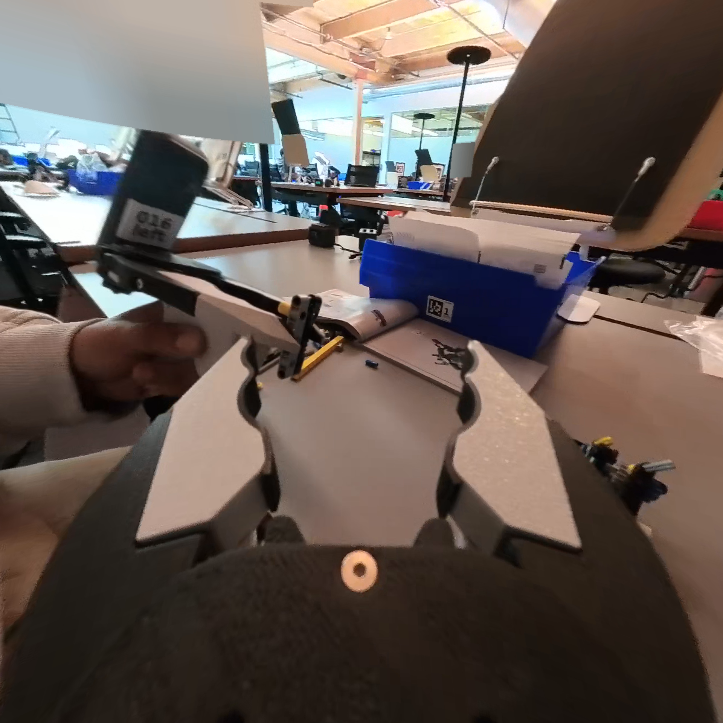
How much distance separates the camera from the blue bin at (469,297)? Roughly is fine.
39 cm
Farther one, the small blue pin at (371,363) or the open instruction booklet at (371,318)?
The open instruction booklet
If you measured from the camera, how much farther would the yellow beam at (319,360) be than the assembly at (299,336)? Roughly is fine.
16 cm
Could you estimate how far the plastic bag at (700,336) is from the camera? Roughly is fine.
44 cm
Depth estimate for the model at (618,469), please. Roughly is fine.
18 cm
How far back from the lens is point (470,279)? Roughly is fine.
38 cm
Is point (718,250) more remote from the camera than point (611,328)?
Yes
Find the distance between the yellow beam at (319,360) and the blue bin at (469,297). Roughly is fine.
21 cm
